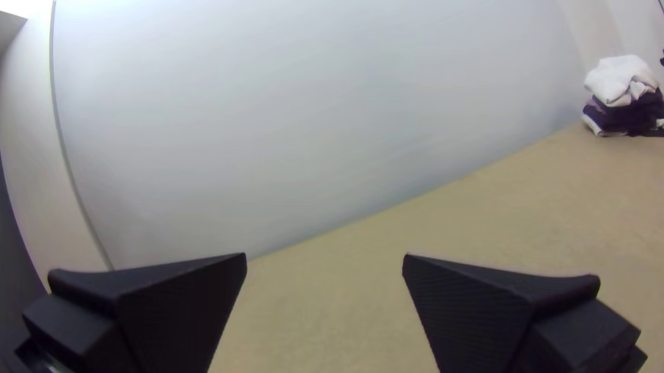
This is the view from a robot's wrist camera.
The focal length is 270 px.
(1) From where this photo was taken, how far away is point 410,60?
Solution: 568 millimetres
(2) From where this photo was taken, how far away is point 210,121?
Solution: 541 millimetres
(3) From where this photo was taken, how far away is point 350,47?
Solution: 551 millimetres
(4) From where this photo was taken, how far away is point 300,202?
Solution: 588 millimetres
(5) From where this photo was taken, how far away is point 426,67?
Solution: 575 millimetres
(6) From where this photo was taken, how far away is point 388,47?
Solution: 559 millimetres
